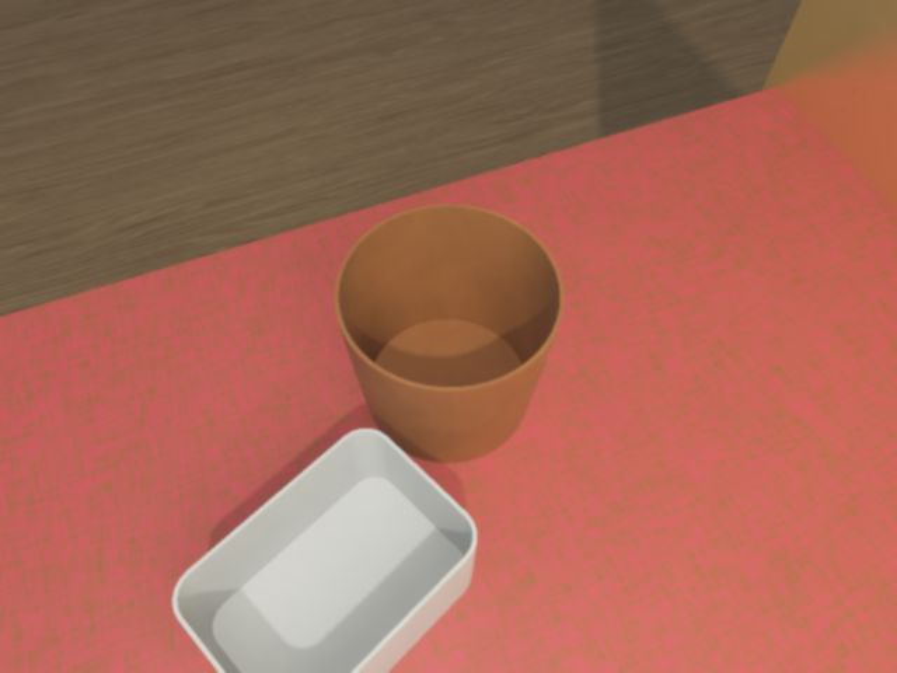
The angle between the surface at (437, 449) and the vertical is 5°.
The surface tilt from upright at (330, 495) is 0°.
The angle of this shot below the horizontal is 58°.
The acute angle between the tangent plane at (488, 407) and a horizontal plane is 86°.
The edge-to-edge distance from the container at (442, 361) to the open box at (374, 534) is 0.5 inches.
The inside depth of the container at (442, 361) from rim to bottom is 3.8 inches.
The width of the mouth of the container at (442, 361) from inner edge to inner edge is 4.2 inches.
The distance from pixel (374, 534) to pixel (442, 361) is 4.4 inches.
